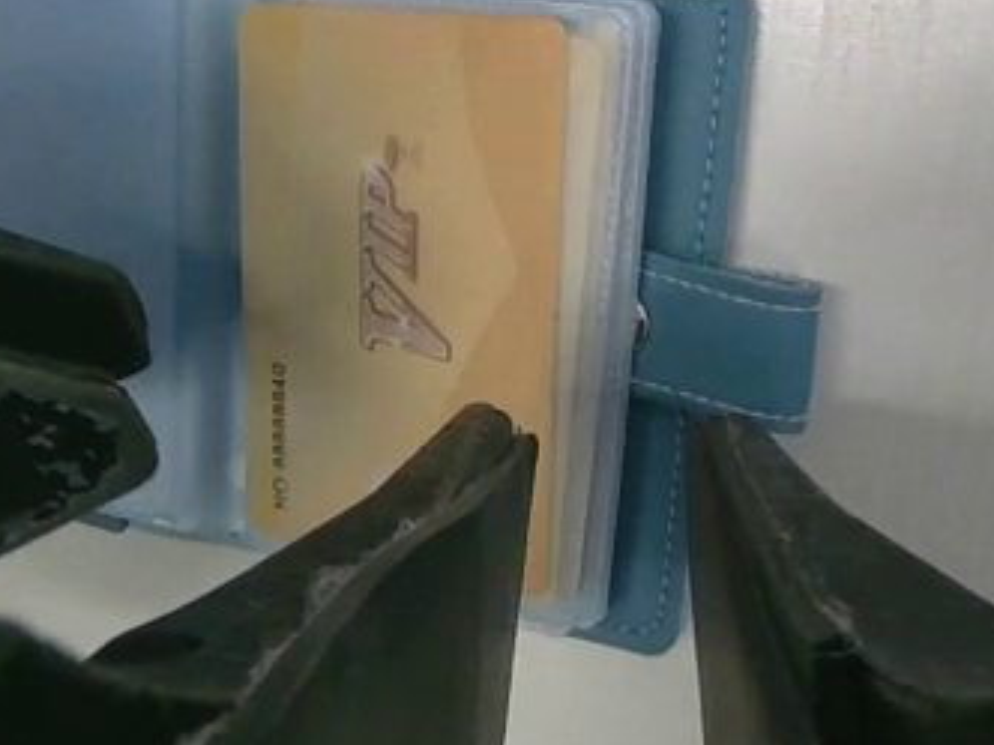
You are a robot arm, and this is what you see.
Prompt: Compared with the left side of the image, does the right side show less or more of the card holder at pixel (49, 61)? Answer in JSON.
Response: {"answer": "less"}

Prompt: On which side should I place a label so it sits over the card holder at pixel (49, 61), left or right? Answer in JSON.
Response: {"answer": "left"}

